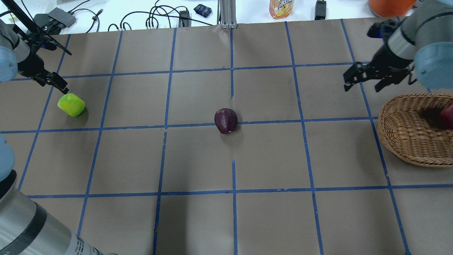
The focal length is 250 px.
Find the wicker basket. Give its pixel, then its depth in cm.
(409, 135), 80.9 cm
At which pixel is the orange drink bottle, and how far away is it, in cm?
(277, 9), 114.1 cm
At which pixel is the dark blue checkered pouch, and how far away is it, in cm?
(201, 10), 120.8 cm
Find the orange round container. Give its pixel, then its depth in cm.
(379, 8), 111.3 cm
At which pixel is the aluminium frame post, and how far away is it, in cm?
(228, 19), 102.3 cm
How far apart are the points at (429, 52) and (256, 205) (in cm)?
56.7
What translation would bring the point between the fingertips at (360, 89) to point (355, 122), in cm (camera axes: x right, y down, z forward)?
6.6, 9.0, 15.8
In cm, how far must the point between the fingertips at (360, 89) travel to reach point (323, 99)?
20.3
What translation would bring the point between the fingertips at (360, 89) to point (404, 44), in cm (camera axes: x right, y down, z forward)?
-1.8, -6.1, -19.9
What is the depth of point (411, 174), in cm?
77.8
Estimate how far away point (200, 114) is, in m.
0.906
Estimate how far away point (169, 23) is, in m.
1.194
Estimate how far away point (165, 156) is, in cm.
85.0
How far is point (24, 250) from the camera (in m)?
0.347
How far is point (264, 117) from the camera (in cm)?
88.8
